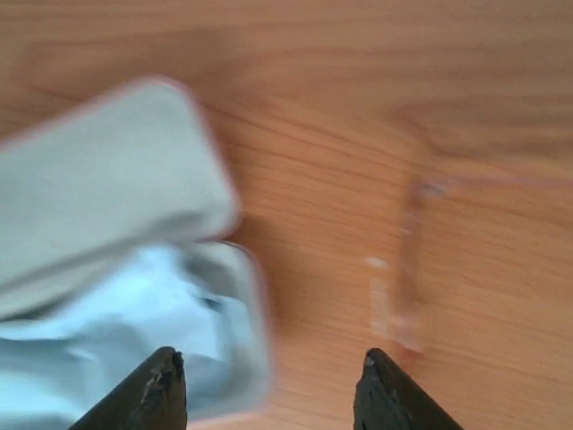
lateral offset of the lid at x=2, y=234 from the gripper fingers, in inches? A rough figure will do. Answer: Around 5 in left.
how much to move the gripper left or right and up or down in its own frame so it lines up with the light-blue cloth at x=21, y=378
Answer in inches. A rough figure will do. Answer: You'd move 4 in left and 3 in down.
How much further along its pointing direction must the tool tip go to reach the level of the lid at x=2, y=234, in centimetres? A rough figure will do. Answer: Close to 11 cm.
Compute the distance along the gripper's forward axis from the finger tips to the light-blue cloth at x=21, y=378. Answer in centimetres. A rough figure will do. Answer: Approximately 7 cm.
